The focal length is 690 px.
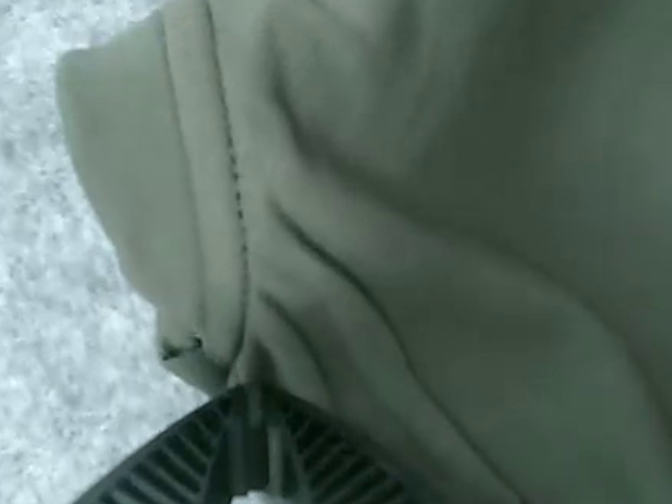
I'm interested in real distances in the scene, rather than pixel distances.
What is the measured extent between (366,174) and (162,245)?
0.125 ft

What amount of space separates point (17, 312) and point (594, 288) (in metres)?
0.109

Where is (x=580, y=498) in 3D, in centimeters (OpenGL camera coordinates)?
(4.2, -4.3, -12.2)

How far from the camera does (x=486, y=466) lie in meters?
0.121

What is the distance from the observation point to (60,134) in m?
0.139

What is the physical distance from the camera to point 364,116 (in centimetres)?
12.1

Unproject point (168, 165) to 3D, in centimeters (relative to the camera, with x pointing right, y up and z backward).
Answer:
(-2.9, 1.5, -12.2)

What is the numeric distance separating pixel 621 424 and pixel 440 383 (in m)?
0.031

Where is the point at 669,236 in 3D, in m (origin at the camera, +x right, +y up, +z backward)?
(0.057, 0.003, -0.123)

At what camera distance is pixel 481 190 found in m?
0.123

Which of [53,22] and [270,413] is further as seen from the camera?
[53,22]

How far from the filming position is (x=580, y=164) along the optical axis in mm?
123

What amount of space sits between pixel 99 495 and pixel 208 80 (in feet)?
0.228

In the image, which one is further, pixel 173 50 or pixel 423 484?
pixel 173 50

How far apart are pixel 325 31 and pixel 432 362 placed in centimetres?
6.0

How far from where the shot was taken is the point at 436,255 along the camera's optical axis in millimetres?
121

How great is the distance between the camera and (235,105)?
0.396 ft

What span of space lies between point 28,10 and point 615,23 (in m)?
0.111

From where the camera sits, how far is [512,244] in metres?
0.123

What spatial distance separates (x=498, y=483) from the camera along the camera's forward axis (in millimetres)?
121
